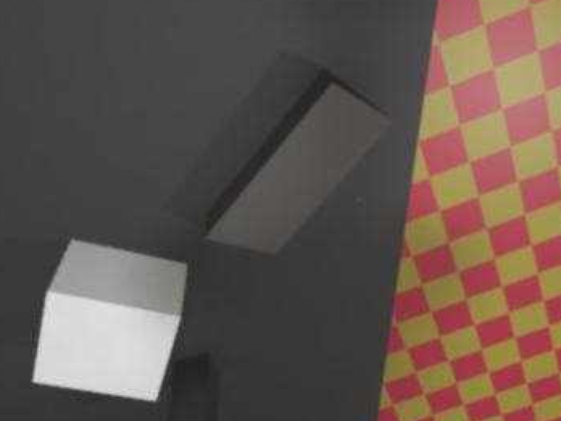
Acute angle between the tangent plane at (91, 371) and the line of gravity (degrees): 90°
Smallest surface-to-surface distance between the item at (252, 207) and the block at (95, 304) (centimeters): 4.1 centimeters
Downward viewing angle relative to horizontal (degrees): 60°
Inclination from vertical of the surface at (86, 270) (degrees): 0°
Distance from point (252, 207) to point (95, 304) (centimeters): 10.6 centimeters
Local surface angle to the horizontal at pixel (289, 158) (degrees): 29°
